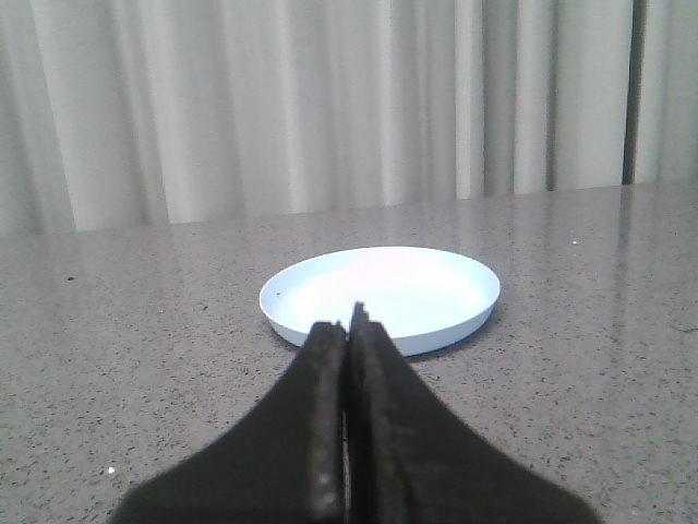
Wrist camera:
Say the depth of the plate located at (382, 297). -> Around 44.1cm
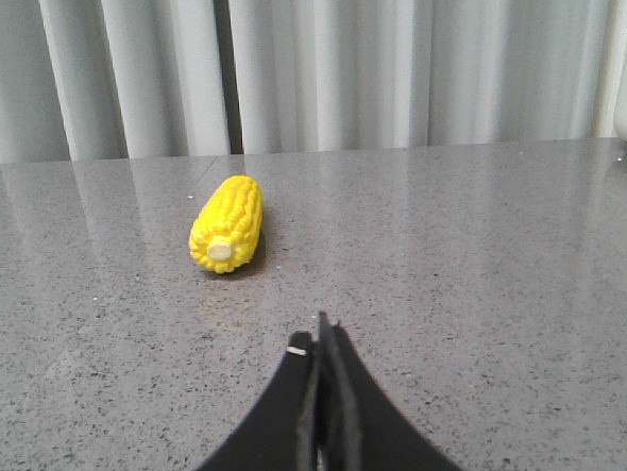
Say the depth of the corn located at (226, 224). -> Around 37.7cm
